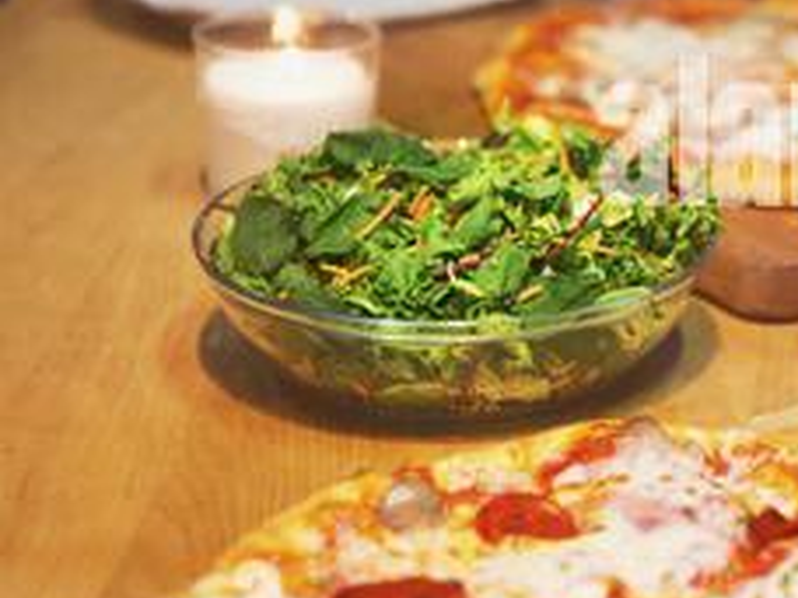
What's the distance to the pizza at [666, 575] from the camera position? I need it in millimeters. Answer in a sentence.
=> The pizza at [666, 575] lies at roughly 1104 mm from the camera.
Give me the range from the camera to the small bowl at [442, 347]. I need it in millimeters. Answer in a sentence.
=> The small bowl at [442, 347] sits 1213 mm from the camera.
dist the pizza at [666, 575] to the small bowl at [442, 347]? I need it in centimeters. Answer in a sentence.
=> Taking depth into account, the pizza at [666, 575] and the small bowl at [442, 347] are 15.0 cm apart.
